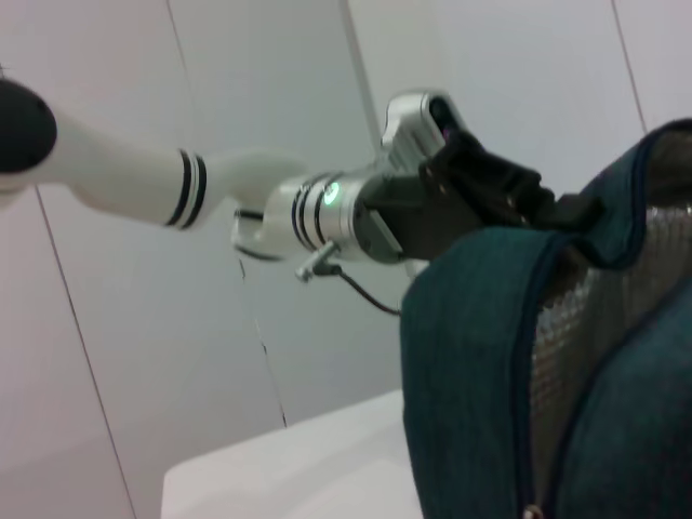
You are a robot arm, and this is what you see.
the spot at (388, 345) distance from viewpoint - 58 inches
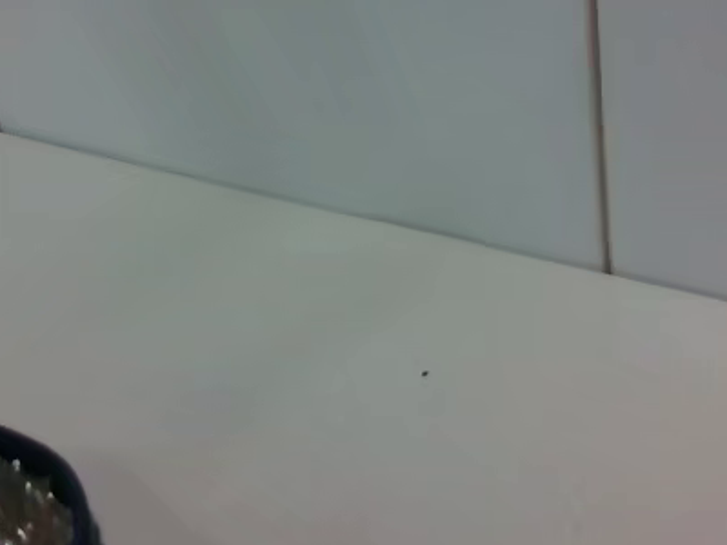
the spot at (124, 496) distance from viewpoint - 14 inches
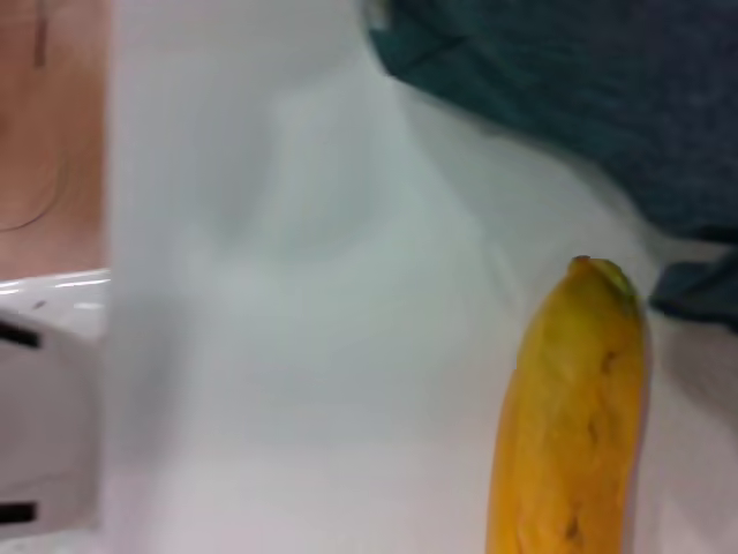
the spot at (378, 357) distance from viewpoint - 10 inches
